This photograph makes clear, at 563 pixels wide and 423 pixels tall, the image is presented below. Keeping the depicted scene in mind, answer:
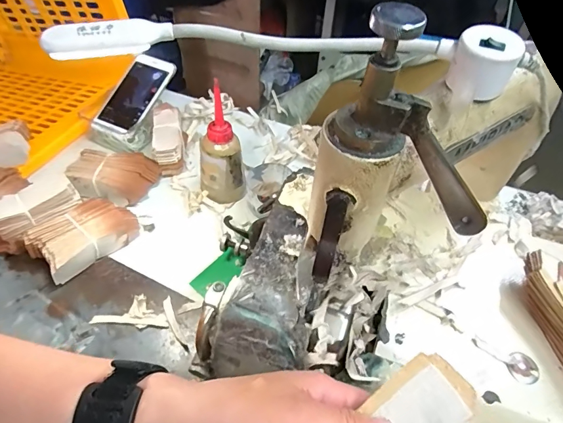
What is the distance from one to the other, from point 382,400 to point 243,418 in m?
0.086

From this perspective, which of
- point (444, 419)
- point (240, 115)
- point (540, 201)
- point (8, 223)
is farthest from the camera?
point (240, 115)

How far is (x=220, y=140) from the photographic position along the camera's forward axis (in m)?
0.505

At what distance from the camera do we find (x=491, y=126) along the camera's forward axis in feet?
0.905

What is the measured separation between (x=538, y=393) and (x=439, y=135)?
0.213m

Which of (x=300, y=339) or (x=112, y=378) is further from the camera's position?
(x=300, y=339)

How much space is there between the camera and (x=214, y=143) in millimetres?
511

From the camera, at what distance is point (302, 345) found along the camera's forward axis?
315 mm

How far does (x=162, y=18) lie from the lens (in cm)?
184.2

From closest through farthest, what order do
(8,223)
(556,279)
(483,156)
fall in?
(556,279) → (483,156) → (8,223)

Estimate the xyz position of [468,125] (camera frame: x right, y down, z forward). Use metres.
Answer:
(0.128, -0.059, 0.266)

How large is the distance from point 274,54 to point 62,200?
1456 millimetres

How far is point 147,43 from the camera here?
0.267 metres

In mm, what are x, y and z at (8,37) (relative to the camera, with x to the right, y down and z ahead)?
(-575, -366, 815)

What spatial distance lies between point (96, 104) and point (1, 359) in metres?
0.500

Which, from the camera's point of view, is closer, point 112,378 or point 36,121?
point 112,378

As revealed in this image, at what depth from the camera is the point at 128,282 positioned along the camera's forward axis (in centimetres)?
48.7

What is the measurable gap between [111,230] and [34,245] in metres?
0.089

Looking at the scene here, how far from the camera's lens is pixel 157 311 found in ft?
1.515

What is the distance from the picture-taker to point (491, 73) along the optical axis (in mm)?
245

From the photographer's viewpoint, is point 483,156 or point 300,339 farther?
point 483,156

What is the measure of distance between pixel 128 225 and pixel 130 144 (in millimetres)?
168

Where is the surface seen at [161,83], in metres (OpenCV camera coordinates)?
(-0.197, -0.210, 0.639)
